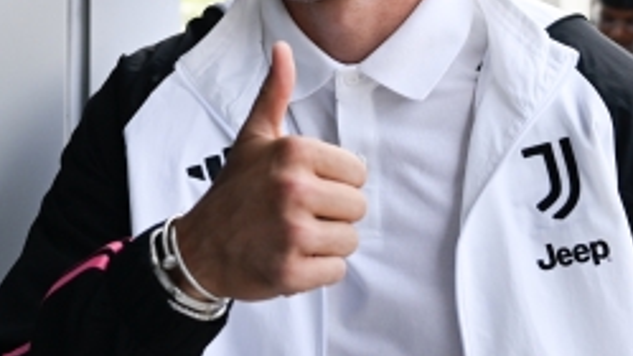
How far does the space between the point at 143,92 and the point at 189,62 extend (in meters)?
0.07

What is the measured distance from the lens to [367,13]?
5.10ft

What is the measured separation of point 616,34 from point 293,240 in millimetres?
3834

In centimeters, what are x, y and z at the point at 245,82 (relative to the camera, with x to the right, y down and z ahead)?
(-9, -12, 150)

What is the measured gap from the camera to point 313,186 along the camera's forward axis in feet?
3.56

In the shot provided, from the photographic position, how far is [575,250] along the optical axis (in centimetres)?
138

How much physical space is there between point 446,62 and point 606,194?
0.29 metres

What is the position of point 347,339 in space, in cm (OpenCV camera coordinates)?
(4, 20, 145)

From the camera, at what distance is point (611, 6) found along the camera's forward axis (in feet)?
15.2

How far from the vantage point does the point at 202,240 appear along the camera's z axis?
1.11 m

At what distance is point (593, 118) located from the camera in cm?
141

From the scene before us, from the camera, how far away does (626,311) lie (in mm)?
1342

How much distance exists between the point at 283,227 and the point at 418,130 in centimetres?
47

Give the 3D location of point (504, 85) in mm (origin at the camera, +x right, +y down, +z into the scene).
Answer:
(233, -115, 1447)

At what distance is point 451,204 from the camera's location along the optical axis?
1456 millimetres

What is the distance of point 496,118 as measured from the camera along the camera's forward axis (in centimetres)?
143
